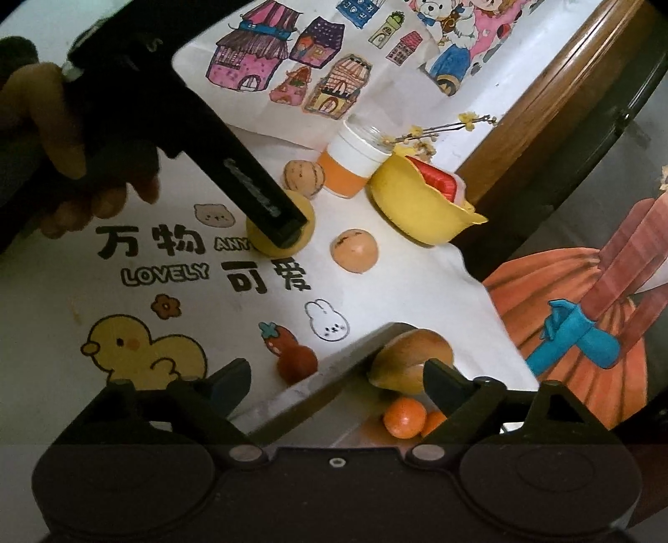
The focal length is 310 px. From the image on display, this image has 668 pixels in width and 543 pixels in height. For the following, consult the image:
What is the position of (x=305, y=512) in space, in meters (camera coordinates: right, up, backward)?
(-0.005, -0.036, -0.040)

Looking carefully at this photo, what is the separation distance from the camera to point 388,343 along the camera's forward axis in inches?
9.24

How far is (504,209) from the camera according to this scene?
701mm

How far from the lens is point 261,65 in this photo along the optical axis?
0.267 m

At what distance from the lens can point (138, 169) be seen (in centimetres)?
11.7

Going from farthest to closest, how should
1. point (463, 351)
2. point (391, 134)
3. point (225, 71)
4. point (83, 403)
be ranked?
point (391, 134) → point (463, 351) → point (225, 71) → point (83, 403)

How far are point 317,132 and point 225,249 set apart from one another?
26.0 centimetres

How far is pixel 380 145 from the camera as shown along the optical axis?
39.5 cm

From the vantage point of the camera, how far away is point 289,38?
0.820 ft

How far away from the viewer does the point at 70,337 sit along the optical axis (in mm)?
117

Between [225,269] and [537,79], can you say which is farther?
[537,79]

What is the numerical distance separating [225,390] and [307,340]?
121 mm

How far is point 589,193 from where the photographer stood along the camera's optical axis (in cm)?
55.2

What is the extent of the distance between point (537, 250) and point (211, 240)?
2.455 ft

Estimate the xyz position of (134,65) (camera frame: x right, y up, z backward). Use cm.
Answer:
(-7.3, 8.0, -7.2)

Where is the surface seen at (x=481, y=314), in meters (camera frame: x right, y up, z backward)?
(0.236, -0.042, -0.474)

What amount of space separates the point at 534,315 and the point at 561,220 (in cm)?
25.6

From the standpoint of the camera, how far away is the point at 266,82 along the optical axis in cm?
28.8

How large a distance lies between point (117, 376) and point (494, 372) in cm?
41.5

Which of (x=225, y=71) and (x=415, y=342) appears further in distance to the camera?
(x=225, y=71)

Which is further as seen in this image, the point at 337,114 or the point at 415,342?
the point at 337,114

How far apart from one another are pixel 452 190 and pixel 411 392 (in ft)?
1.062

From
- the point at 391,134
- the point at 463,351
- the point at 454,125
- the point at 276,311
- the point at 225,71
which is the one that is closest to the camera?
the point at 276,311
